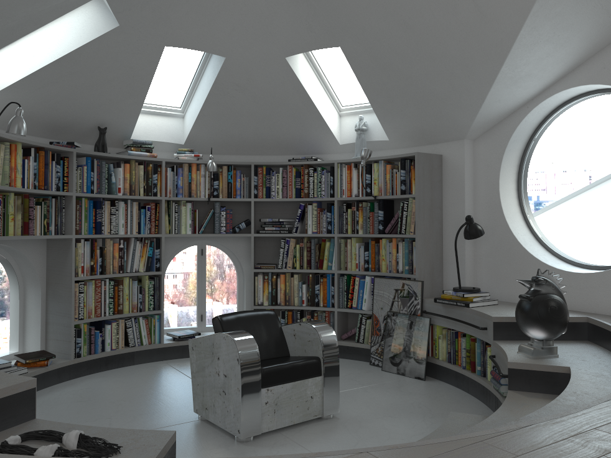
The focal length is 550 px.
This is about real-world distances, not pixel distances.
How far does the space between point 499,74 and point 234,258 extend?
3514 millimetres

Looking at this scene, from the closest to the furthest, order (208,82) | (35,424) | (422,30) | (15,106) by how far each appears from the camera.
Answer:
(35,424) < (422,30) < (15,106) < (208,82)

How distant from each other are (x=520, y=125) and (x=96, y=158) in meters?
3.99

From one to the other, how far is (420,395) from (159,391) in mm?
2124

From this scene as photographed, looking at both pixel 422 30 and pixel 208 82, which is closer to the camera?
pixel 422 30

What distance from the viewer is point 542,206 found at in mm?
33096

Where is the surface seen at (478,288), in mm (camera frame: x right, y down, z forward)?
(1492, 508, 4766)

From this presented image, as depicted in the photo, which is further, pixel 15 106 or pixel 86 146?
pixel 86 146

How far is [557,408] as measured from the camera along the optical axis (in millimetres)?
2540

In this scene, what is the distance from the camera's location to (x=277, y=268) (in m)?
5.93

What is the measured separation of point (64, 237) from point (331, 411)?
2753 mm

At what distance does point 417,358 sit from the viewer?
195 inches

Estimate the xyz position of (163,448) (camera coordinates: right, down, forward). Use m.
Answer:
(-0.53, 0.83, 2.10)

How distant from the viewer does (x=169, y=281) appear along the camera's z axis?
30855 millimetres

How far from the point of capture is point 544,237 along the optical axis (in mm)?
20694

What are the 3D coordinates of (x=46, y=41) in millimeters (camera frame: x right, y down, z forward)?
(-1965, -1428, 4154)

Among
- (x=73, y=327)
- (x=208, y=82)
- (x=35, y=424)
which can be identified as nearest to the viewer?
(x=35, y=424)

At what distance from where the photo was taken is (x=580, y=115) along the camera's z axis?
3232cm

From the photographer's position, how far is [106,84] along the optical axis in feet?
15.8

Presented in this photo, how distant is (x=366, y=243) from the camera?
221 inches

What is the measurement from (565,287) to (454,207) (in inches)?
48.5

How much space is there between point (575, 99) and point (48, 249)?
15.8ft
